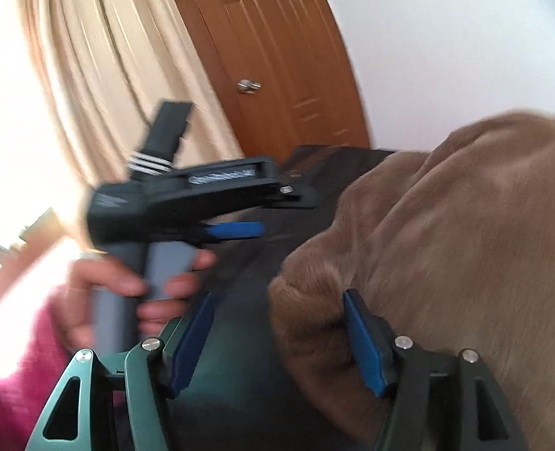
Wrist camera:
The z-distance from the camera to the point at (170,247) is 16.9 centimeters.
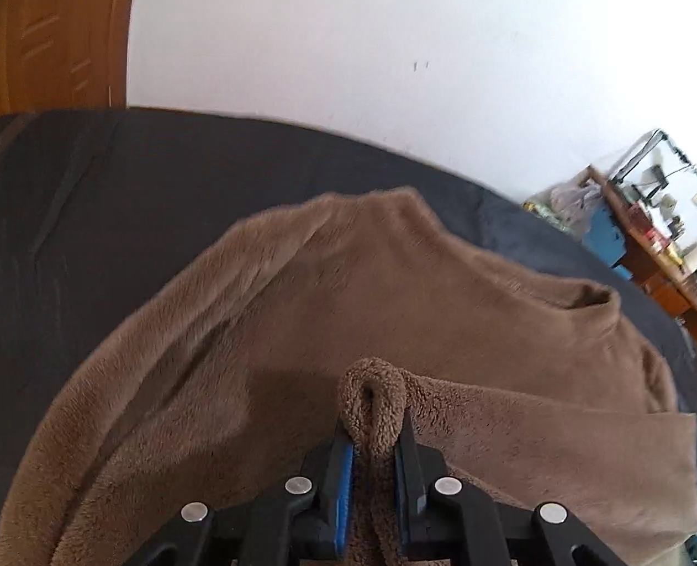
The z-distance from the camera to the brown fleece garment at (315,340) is 18.0 centimeters.
